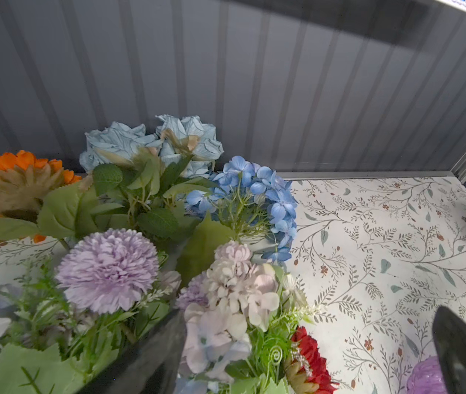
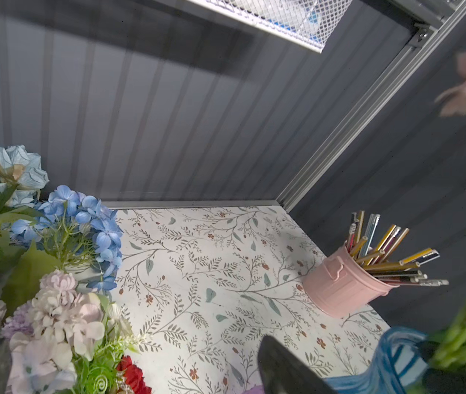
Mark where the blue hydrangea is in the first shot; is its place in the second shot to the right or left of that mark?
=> Left.
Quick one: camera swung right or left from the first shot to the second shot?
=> Right.
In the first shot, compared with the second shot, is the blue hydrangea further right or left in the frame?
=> Right.
